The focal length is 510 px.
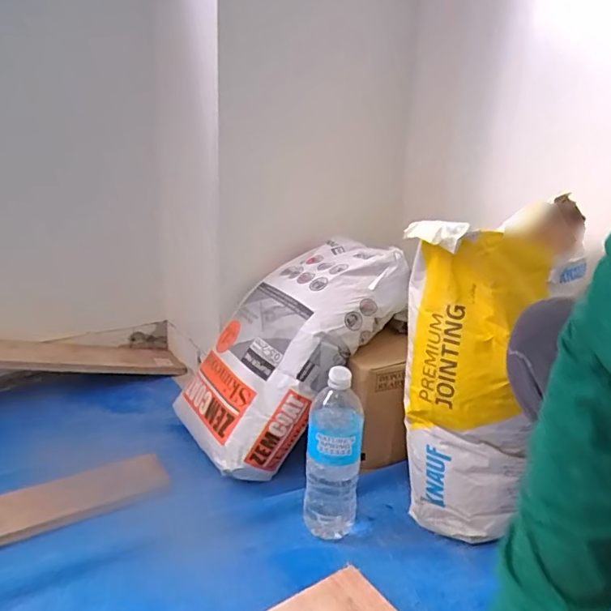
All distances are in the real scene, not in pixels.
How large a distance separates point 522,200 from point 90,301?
0.980 m

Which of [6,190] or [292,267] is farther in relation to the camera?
[292,267]

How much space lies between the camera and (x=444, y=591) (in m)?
0.672

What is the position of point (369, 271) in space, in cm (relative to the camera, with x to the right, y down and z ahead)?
(11.2, -5.8, 88.3)

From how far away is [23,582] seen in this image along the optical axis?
0.645 meters

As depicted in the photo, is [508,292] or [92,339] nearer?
[508,292]

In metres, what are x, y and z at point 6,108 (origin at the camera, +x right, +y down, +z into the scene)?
(-0.332, -0.218, 0.565)

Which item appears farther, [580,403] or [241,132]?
[241,132]

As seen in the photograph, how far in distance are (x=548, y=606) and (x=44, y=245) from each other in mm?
914

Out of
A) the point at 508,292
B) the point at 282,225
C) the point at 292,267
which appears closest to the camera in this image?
the point at 508,292

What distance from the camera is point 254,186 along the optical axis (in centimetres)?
91.6

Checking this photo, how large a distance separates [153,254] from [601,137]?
99.2 centimetres

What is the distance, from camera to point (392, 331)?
3.115 feet

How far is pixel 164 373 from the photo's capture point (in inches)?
48.52

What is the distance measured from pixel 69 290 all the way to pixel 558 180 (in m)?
1.086

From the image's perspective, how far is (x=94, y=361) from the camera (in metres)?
1.153

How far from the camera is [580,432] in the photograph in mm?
366

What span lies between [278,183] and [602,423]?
0.708 m

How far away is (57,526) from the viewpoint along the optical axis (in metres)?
0.751

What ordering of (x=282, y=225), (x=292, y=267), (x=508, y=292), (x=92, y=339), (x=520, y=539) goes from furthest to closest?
(x=92, y=339) > (x=282, y=225) > (x=292, y=267) > (x=508, y=292) > (x=520, y=539)

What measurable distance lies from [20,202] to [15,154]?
5.49 inches

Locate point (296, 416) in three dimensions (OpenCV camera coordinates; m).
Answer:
(-0.014, 0.184, 0.841)

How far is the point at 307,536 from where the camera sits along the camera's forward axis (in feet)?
2.486
